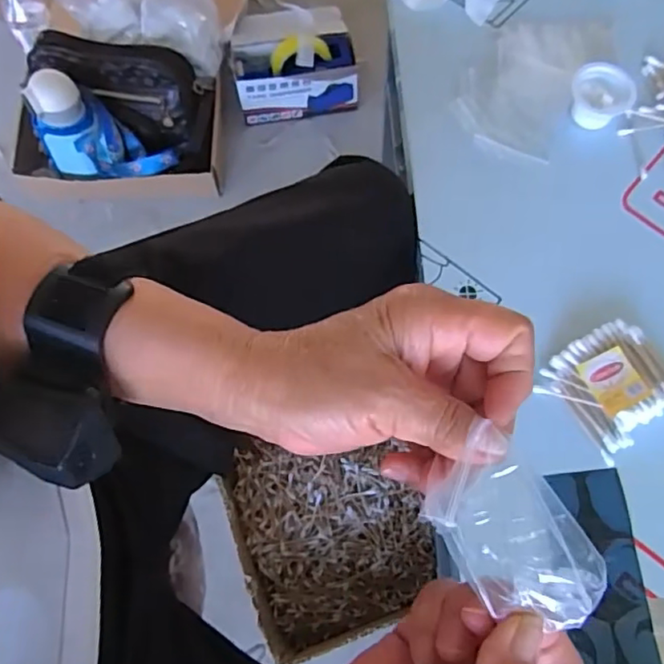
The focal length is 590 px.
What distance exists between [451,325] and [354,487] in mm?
585

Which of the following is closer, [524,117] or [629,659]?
[629,659]

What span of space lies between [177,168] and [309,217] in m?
0.645

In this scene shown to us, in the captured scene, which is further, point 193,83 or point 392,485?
point 193,83

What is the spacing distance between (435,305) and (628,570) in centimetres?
28.2

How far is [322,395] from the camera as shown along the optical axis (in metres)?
0.220

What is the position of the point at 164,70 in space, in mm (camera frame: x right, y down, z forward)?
(-254, -396, 955)

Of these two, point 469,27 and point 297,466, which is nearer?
point 469,27

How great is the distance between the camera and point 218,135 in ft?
3.360

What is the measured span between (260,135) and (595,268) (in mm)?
789

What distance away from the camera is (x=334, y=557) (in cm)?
74.9

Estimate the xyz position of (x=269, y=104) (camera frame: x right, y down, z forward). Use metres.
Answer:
(-0.108, -0.396, 1.078)

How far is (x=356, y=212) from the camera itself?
17.64 inches

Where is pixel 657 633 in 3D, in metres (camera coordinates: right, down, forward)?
(0.217, 0.201, 0.363)

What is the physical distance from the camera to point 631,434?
0.413 m

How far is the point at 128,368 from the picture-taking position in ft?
0.839

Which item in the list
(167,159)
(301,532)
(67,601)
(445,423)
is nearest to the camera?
(445,423)

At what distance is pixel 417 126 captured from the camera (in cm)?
54.5

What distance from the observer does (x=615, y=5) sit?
569 millimetres

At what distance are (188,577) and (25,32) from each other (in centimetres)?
96.2

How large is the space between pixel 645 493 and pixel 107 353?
14.42 inches

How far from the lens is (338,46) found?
104.7 centimetres

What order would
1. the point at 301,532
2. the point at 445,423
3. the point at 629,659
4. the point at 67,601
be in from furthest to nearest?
the point at 301,532 > the point at 629,659 > the point at 67,601 > the point at 445,423
